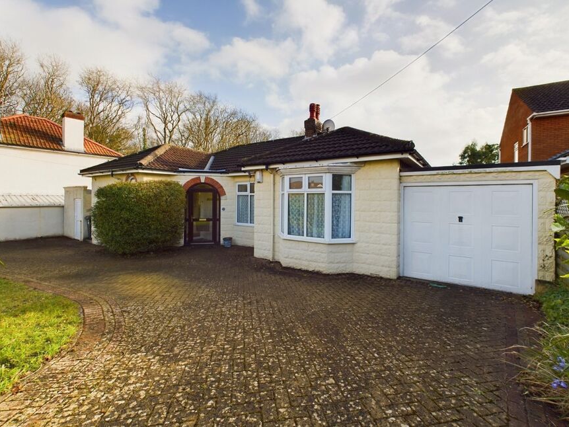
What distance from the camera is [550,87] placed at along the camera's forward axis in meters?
16.8

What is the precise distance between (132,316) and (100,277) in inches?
142

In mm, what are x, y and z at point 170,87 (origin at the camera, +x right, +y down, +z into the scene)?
(-11335, -12562, 28975)

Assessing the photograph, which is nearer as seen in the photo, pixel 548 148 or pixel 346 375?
pixel 346 375

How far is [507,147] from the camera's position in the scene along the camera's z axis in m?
21.2

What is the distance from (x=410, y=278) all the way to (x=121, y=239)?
976 cm

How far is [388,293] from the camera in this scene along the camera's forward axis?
621 centimetres

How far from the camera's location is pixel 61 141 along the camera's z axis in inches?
744

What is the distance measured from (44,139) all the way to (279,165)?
692 inches

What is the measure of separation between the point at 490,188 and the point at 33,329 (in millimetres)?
9024

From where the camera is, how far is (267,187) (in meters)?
9.82

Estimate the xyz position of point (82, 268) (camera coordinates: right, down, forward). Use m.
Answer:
(-6.26, 1.69, 9.16)

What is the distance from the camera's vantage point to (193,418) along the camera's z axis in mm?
2642

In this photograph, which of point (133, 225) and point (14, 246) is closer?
point (133, 225)

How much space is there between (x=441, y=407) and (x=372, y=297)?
10.9ft

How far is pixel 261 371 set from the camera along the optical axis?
337cm

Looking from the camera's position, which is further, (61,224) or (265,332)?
(61,224)

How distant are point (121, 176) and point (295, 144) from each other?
7.95 m

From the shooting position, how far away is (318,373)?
3297mm

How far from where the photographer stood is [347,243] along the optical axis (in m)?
7.84

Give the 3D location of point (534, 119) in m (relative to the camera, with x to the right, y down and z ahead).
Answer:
(13.57, -5.09, 14.73)

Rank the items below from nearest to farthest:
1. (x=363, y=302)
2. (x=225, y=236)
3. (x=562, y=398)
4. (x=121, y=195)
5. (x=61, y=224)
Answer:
(x=562, y=398) → (x=363, y=302) → (x=121, y=195) → (x=225, y=236) → (x=61, y=224)

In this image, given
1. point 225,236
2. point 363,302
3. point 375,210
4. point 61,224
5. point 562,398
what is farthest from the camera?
point 61,224
